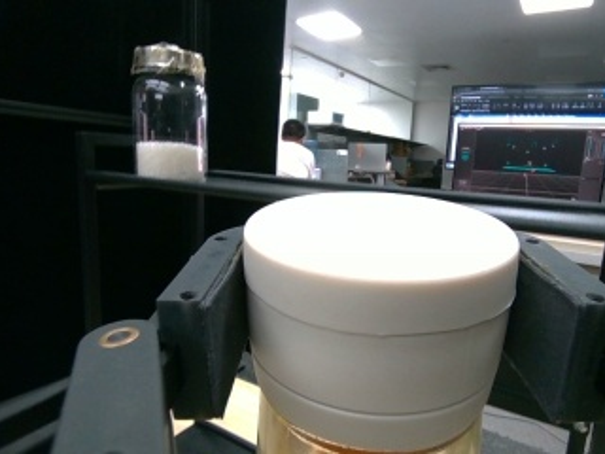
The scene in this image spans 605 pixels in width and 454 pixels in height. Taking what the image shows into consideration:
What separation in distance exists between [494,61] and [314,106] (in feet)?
7.174

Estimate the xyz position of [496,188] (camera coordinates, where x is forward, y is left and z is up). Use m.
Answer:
(1.736, -0.846, 0.169)

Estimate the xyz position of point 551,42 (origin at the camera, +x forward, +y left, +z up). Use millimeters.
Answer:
(4010, -2544, 1890)

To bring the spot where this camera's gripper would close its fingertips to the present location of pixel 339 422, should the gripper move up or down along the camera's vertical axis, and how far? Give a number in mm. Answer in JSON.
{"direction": "down", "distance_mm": 28}

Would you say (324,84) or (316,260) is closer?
(316,260)

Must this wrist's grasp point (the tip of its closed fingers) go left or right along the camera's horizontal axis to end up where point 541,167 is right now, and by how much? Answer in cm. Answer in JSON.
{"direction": "right", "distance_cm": 100.1}

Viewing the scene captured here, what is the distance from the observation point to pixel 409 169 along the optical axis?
19.073ft

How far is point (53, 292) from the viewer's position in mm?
1186

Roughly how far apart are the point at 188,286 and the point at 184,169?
0.259m

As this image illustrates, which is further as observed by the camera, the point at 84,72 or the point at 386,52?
the point at 386,52

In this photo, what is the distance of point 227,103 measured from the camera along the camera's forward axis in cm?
138.5

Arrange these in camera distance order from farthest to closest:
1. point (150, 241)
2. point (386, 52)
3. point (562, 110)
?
point (386, 52) > point (562, 110) > point (150, 241)

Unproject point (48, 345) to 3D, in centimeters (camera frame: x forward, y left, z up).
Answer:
(119.4, 70.6, -33.0)

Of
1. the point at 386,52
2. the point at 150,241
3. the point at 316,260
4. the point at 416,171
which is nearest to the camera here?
the point at 316,260

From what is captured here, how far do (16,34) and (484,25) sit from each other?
4.041 m

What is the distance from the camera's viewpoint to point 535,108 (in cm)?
384.0

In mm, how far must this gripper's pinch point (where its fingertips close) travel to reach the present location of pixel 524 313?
43

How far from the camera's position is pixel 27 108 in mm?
1091

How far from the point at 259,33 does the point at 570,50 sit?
4.284 metres

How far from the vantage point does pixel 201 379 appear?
0.074 meters

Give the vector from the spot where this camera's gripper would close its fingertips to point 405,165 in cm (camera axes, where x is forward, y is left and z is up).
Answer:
(548.8, -141.0, 85.5)

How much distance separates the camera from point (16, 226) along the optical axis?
3.622ft

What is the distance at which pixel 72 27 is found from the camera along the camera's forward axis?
1193mm

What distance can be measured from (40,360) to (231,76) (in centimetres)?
101.0

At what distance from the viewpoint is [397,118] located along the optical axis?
5.929 meters

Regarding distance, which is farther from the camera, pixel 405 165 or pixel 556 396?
pixel 405 165

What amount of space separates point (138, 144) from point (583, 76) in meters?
5.909
